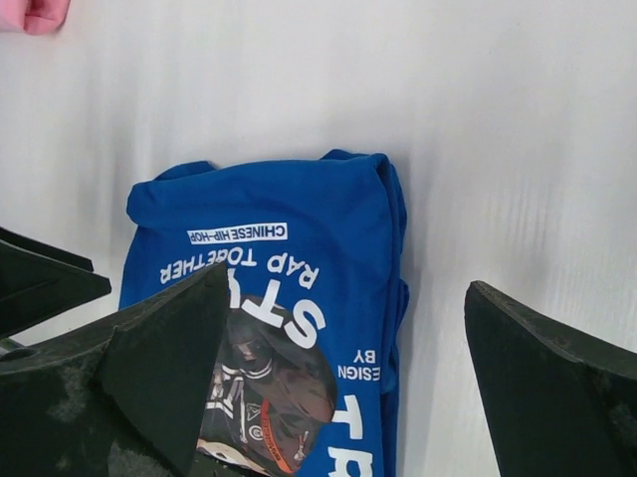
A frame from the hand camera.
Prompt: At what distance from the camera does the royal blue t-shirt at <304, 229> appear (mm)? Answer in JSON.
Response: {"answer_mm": 293}

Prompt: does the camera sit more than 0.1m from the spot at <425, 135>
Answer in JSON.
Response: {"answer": true}

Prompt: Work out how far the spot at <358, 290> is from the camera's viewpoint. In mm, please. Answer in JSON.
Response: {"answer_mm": 258}

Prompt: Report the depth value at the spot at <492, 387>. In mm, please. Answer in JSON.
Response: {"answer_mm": 116}

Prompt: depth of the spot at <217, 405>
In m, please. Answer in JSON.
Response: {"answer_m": 0.302}

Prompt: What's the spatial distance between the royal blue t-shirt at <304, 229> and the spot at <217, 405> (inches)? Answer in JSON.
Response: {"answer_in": 5.4}

